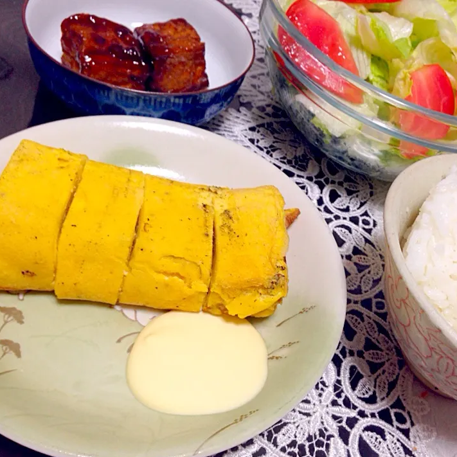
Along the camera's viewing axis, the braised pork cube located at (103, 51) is 389 mm out.
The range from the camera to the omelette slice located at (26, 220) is 308 mm.
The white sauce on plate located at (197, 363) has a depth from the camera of 313 mm.
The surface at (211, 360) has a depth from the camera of 315 mm.
